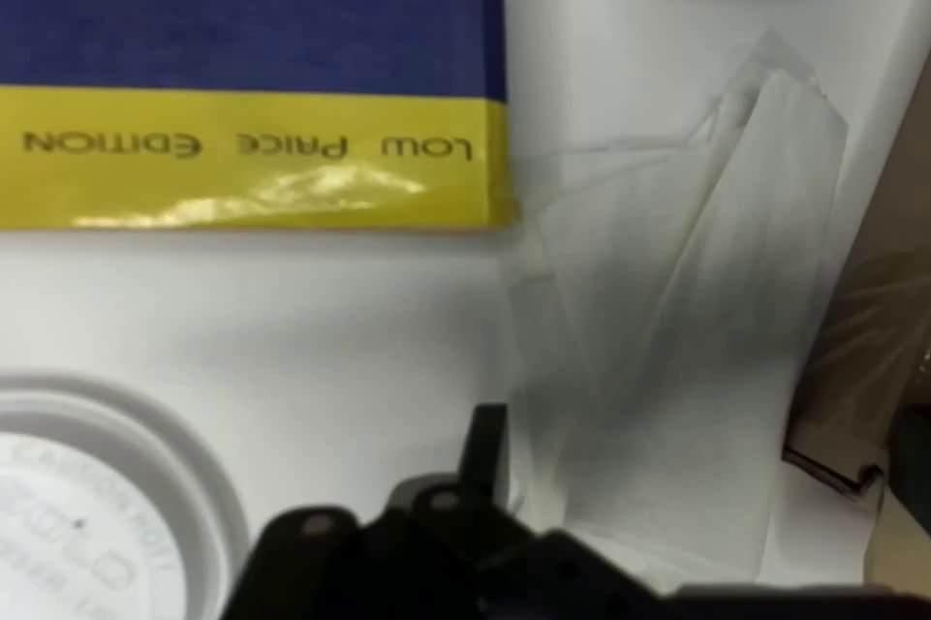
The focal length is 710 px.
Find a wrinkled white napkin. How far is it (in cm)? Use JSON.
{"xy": [663, 260], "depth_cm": 18.5}
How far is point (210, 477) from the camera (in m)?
0.172
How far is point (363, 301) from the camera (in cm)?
17.4
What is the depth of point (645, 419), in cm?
18.6
